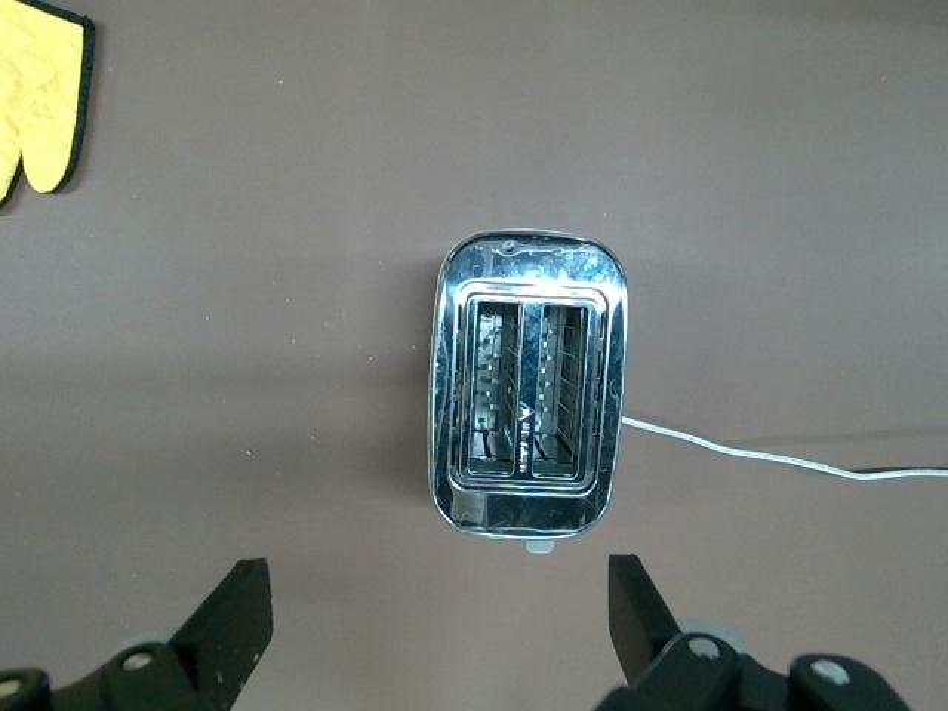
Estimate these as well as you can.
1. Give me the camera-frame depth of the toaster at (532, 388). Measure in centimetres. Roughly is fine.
46
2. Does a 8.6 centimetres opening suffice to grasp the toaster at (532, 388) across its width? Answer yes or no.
No
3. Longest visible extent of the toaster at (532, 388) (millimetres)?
250
